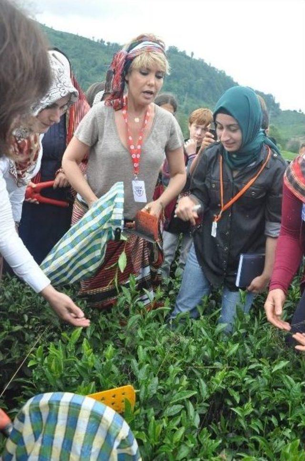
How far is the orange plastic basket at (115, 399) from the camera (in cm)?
182.2
